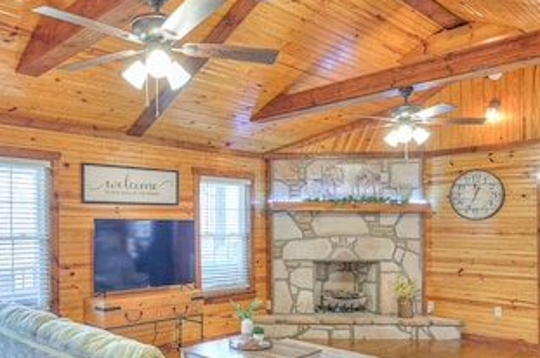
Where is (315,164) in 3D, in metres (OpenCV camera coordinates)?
(0.58, -0.18, 7.15)

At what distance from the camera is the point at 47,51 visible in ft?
11.6

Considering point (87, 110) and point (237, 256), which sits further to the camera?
point (237, 256)

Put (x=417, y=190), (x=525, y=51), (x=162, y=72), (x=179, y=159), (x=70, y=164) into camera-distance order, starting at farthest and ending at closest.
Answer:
(x=417, y=190) → (x=179, y=159) → (x=70, y=164) → (x=525, y=51) → (x=162, y=72)

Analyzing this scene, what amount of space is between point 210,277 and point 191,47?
3.86 m

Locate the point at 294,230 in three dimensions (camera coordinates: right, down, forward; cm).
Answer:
(30, 72, 694)

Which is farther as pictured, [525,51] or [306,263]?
[306,263]

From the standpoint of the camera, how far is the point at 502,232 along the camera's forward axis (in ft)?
21.3

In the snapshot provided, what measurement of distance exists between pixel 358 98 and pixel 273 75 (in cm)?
91

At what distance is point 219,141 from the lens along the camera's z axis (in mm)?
6326

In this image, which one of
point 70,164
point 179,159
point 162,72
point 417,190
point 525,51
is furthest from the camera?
point 417,190

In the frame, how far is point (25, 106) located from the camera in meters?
4.49

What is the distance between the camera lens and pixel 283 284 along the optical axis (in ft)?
22.5

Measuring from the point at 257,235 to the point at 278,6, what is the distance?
3.32 metres

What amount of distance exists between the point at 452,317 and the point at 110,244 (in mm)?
4507

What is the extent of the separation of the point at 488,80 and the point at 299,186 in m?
2.62

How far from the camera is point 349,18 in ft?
16.0

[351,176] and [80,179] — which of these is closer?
[80,179]

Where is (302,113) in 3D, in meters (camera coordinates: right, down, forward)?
(0.32, -0.68, 5.60)

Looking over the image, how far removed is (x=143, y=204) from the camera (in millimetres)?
5549

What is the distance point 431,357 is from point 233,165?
10.8 ft

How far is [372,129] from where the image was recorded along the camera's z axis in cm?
714

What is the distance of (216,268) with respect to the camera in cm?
632
